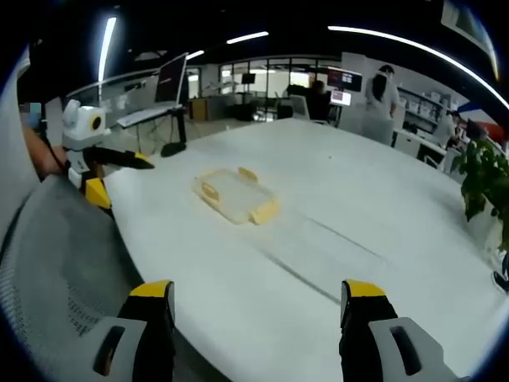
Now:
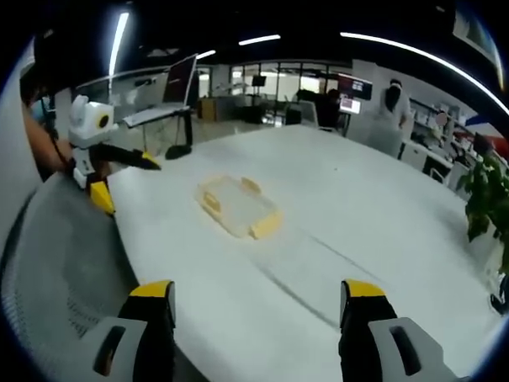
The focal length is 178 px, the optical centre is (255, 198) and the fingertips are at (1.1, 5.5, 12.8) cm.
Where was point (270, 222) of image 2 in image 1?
[269, 208]
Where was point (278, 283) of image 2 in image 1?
[283, 266]
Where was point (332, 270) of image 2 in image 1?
[335, 251]
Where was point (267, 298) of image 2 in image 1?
[271, 281]
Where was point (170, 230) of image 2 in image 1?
[169, 221]
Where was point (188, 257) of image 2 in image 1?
[188, 246]
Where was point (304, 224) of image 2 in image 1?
[303, 208]
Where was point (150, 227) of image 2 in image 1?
[148, 221]
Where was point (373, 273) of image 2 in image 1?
[377, 252]
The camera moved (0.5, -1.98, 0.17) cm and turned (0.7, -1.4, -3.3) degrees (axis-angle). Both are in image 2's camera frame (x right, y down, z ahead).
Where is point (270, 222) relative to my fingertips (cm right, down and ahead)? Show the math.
Match in image 1: (269, 208)
Lens distortion: small
Without the rotation = (269, 208) rotated by (-0.7, 1.4, 3.3) degrees = (273, 211)
Parallax in y = 211 − 222 = -11 px
Pixels from centre = 211 − 198 = 13 px
Depth = (focal length × move down − pixels from centre × move ahead) / parallax = (178 × (-1.98) − 13 × 0.17) / (-11) = (-352.44 − 2.21) / (-11) = -354.65 / (-11) = 32.2 cm
Right of the camera ≈ 2.7 cm
Down from the camera ≈ 4.5 cm
From the fingertips = (right, down, depth) − fingertips = (2.7, 4.5, 32.2) − (1.1, 5.5, 12.8) = (1.6, -1.0, 19.4) cm
Would closing now pinch that exact spot? no
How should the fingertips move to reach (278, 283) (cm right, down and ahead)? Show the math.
Match in image 1: (283, 266)
Lens distortion: too large to triangulate
Estimated depth ≈ 21.9 cm
Right of the camera ≈ 3.1 cm
Down from the camera ≈ 11.5 cm
From the fingertips = (right, down, depth) − fingertips = (3.1, 11.5, 21.9) − (1.1, 5.5, 12.8) = (2.0, 6.0, 9.1) cm
Would closing now pinch that exact spot? no
